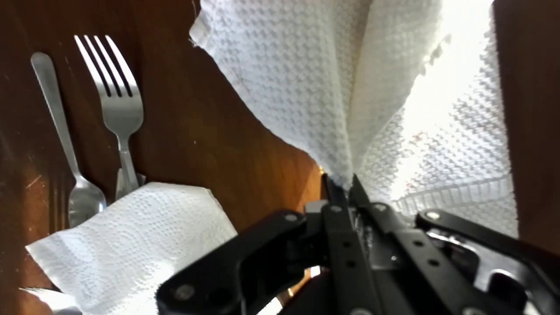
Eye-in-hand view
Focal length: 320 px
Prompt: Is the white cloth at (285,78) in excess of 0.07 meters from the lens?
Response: yes

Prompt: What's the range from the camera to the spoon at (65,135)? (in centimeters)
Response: 22.5 centimeters from the camera.

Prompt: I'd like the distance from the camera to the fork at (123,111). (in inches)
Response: The depth is 8.5 inches.

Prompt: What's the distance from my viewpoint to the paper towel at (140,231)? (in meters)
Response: 0.245 meters or so.

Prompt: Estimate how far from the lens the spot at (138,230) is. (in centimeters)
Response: The spot at (138,230) sits about 24.5 centimeters away.

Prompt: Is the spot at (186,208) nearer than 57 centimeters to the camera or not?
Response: yes

